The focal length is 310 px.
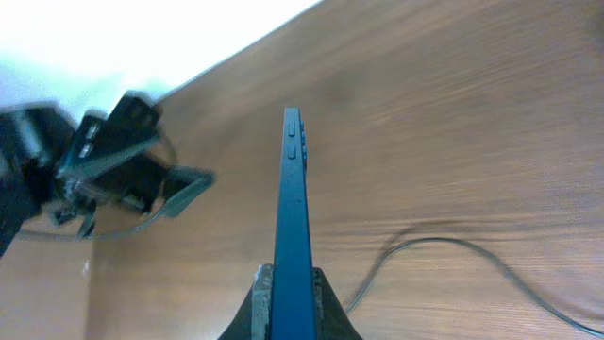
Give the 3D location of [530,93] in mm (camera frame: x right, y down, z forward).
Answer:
(251, -82, 329)

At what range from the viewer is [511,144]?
0.33m

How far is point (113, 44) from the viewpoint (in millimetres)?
597

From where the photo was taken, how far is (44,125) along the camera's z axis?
1.112 ft

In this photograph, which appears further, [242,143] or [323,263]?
[242,143]

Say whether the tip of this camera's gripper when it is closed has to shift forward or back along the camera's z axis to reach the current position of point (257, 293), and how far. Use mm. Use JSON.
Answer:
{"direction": "back", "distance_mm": 22}

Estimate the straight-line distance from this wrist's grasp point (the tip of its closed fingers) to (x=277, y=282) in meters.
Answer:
0.02

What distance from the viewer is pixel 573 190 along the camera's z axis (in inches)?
11.61

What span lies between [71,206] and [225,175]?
0.28m

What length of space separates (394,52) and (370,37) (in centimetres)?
5.2

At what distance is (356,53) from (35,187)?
44.7cm

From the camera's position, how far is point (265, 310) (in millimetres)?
65

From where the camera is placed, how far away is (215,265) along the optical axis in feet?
1.89

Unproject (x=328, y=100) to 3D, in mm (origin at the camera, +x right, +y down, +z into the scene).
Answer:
(47, -108, 486)

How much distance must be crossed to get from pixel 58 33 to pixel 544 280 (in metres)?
0.82

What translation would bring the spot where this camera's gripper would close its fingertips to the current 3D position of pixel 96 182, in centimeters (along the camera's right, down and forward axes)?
(-20.5, -2.1, 21.3)

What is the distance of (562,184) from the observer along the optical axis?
0.30 metres

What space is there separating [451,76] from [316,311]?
15.60 inches

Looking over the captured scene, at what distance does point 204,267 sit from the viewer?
1.947 feet

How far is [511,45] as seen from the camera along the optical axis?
1.137ft

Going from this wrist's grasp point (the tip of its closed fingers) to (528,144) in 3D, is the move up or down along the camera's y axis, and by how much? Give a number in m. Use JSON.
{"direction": "up", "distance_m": 0.060}

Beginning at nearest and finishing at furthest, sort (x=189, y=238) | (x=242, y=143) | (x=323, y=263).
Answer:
(x=323, y=263), (x=242, y=143), (x=189, y=238)

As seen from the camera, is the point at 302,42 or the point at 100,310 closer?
the point at 302,42

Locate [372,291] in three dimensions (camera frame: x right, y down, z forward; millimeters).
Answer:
(94, 158, 395)

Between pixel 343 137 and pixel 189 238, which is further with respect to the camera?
pixel 189 238

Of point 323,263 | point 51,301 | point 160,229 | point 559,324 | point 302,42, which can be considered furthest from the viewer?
point 51,301

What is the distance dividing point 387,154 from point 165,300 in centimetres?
55.6
